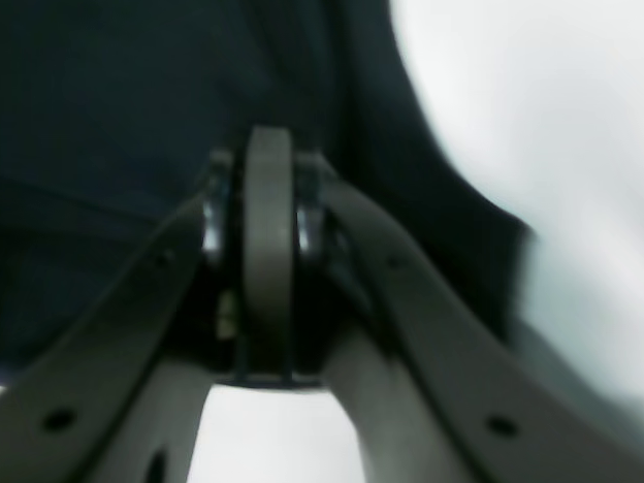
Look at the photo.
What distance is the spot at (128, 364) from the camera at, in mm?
65 millimeters.

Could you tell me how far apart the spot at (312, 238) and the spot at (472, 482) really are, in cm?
4.7 centimeters.

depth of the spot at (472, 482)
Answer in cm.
5.5 centimeters.

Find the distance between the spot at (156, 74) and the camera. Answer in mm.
213 millimeters.

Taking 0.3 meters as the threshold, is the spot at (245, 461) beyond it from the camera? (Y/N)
N.

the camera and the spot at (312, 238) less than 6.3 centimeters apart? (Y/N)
N.

